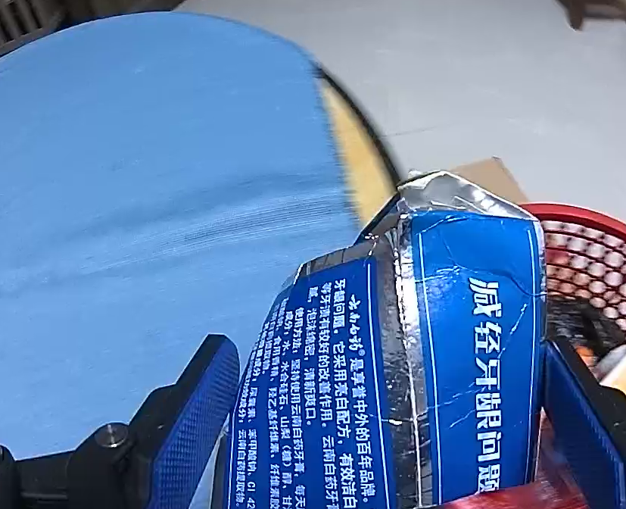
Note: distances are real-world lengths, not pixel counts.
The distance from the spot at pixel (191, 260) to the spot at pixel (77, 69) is 33.7cm.
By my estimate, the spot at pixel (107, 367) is 24.2cm from the camera.
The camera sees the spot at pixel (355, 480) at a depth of 8.5cm.
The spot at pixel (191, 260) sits 27.5cm from the camera.
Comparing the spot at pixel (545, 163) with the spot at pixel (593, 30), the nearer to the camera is the spot at pixel (545, 163).
